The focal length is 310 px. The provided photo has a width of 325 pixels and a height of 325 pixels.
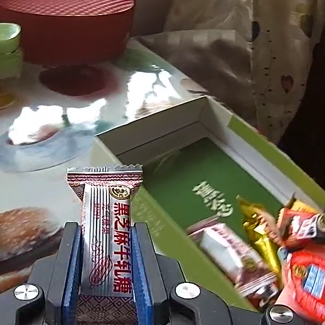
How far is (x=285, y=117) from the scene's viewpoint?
67.9 cm

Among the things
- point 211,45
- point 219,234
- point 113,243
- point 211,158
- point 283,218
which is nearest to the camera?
point 113,243

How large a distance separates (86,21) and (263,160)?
269 mm

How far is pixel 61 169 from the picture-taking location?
10.11 inches

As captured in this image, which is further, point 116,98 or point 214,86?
point 214,86

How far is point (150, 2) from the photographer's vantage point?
673mm

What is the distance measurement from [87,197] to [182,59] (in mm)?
580

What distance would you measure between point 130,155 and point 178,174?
47 millimetres

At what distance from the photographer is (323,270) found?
13.7cm

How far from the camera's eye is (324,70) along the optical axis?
769 millimetres

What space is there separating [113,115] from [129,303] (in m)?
0.252

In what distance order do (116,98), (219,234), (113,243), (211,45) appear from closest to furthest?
(113,243), (219,234), (116,98), (211,45)

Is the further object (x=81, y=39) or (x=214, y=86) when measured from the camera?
(x=214, y=86)

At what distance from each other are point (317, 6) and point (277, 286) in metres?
0.635

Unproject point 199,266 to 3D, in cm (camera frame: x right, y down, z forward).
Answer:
(2.6, 6.7, 19.4)

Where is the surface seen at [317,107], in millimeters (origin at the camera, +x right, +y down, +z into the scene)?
(476, -159, 842)

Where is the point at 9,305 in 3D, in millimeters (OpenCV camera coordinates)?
(-39, 38, 68)

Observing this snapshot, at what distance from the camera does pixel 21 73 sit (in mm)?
350

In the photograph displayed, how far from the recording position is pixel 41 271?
0.283ft

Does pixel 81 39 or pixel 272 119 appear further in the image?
pixel 272 119

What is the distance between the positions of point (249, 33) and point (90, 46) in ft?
1.293

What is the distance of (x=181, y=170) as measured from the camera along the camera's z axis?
0.287 meters

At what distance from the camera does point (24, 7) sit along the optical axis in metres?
0.335
